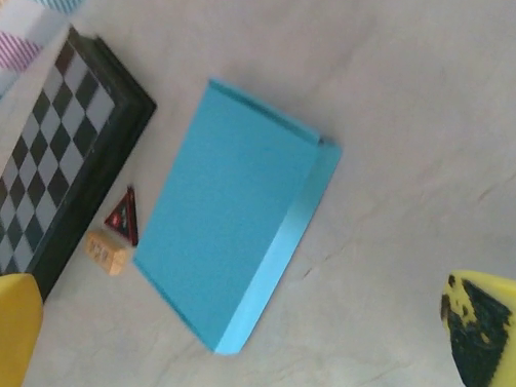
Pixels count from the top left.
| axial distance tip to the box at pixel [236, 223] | 7.8 in |
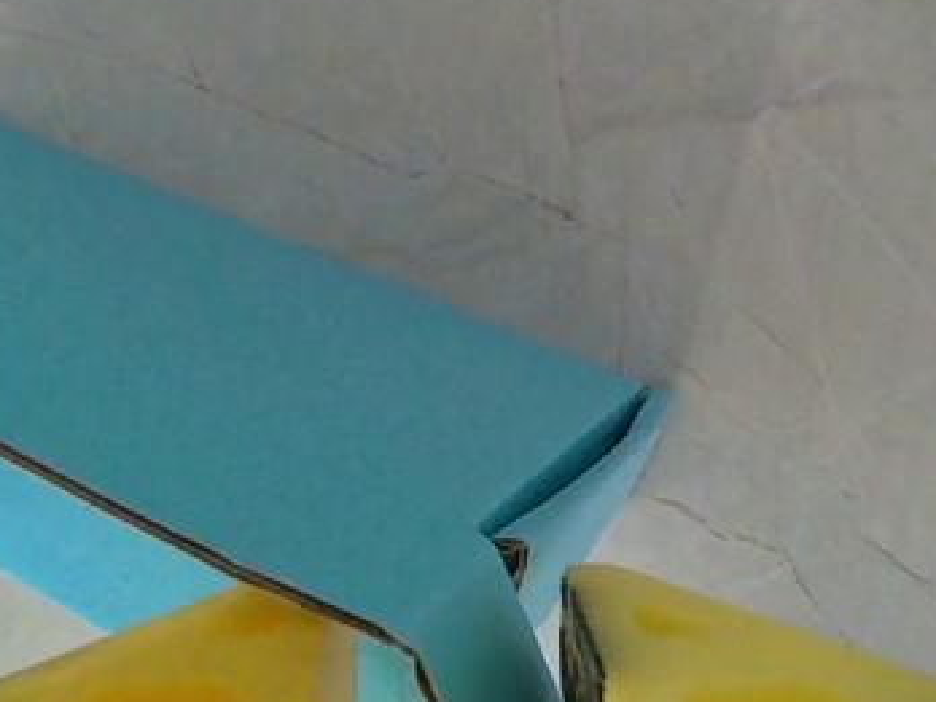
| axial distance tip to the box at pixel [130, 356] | 1.3 in |
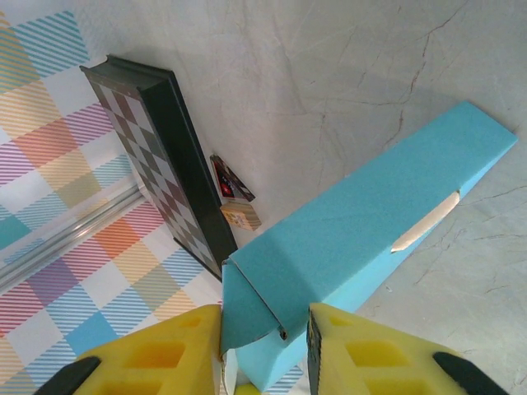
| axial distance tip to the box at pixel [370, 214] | 1.2 in |
